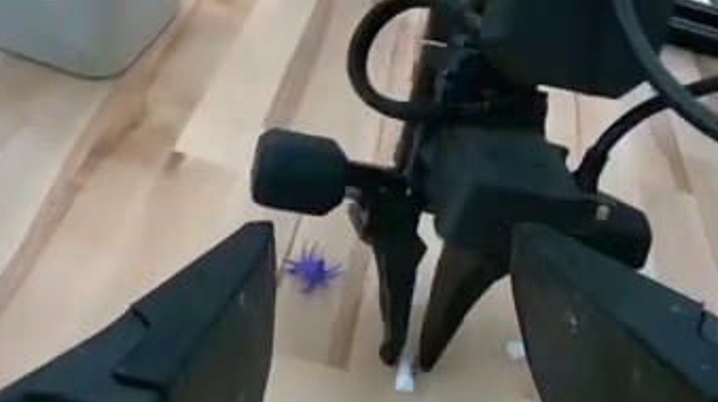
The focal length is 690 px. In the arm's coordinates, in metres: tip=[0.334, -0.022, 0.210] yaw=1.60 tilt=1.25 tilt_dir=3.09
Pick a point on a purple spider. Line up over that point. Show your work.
Purple spider: pixel (312, 267)
Going straight down, the gripper lands: below the picture
Gap right in the picture ~ 0.026 m
Gap up in the picture ~ 0.172 m
Picture right, in the arm's axes = (cos(yaw), sin(yaw)) = (cos(1.60), sin(1.60)) = (-0.029, 1.000)
Picture up, in the arm's axes = (-sin(yaw), cos(yaw)) = (-1.000, -0.029)
Move = gap right * picture right + gap up * picture up = 0.026 * (-0.029, 1.000) + 0.172 * (-1.000, -0.029) = (-0.173, 0.021) m
Target = tip + move = (0.334, -0.022) + (-0.173, 0.021) = (0.161, -0.001) m
Length of the move = sqrt((-0.173)**2 + 0.021**2) = 0.174 m
Lined up before the move (within 0.02 m)? 0.174 >= 0.02, so no
